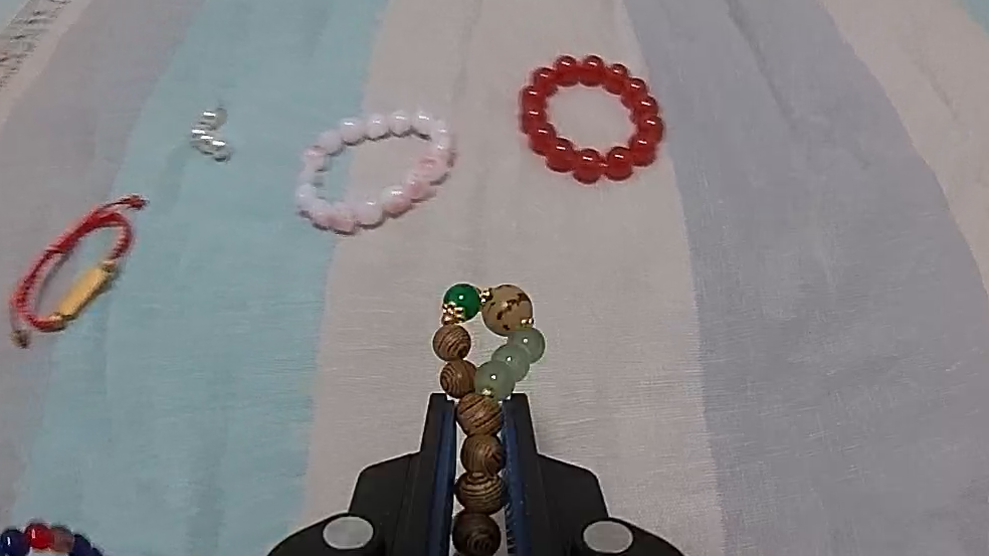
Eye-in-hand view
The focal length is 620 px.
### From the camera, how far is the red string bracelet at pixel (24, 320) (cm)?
The camera is 24.8 centimeters from the red string bracelet at pixel (24, 320).

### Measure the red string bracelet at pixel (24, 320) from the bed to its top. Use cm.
It's 1.7 centimeters tall.

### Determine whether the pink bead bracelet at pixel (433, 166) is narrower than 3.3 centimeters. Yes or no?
no

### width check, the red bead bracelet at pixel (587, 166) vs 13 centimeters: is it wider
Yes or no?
no

